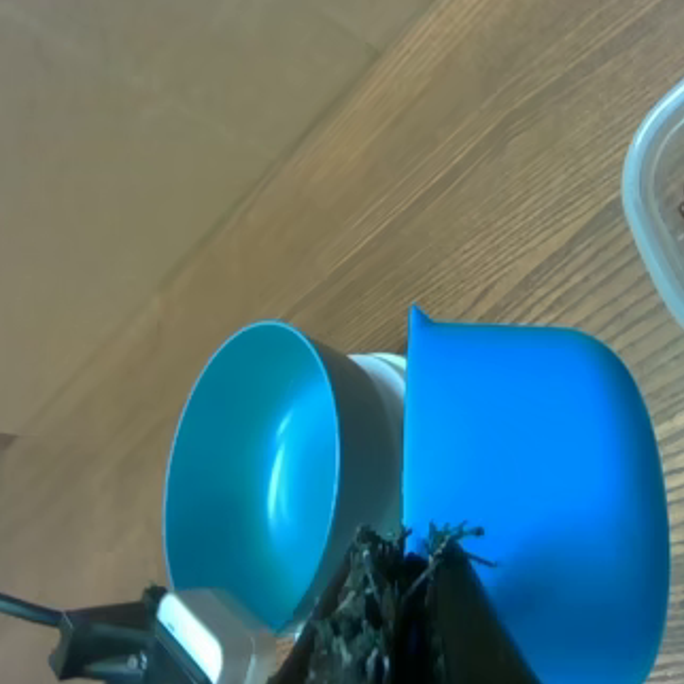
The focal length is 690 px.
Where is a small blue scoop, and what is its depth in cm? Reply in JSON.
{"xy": [529, 462], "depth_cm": 11.1}
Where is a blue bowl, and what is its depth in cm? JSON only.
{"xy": [285, 459], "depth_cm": 43.5}
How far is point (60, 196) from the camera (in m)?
0.63
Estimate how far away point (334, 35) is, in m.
0.54
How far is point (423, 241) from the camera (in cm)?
46.1
